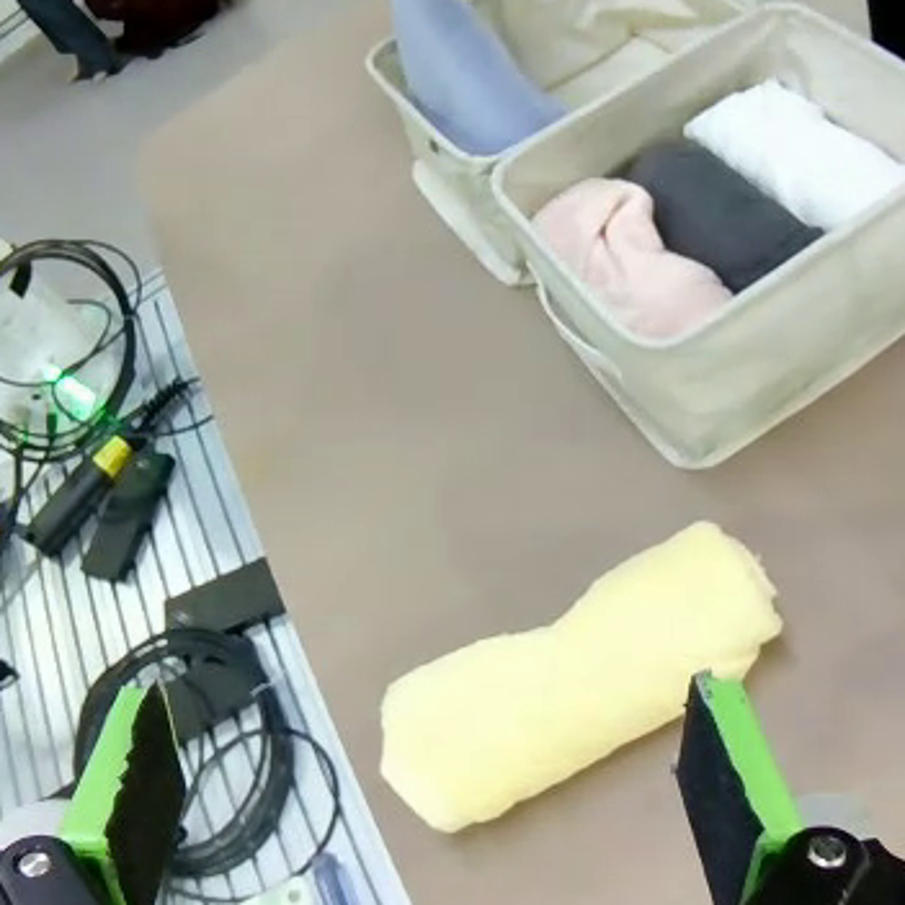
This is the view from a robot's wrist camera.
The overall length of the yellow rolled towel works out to 241 millimeters.
